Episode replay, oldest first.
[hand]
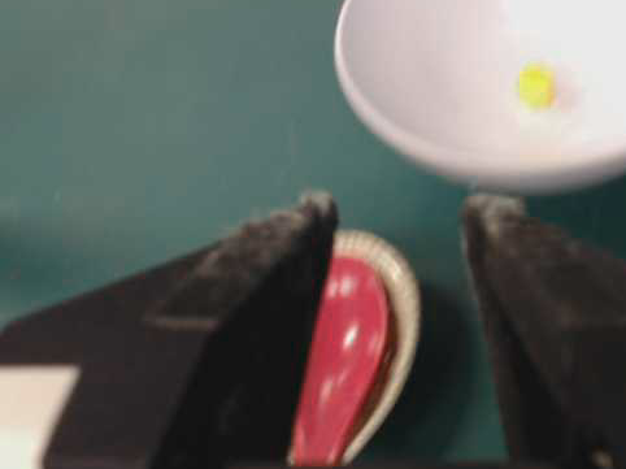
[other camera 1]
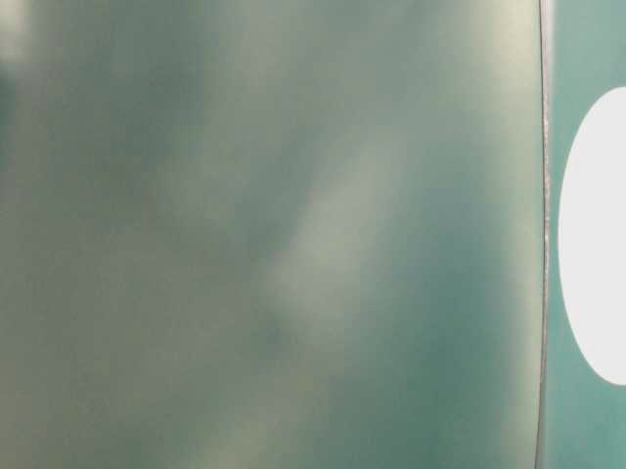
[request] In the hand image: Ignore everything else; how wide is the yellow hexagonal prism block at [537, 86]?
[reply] The yellow hexagonal prism block at [537, 86]: about 1.6 cm.
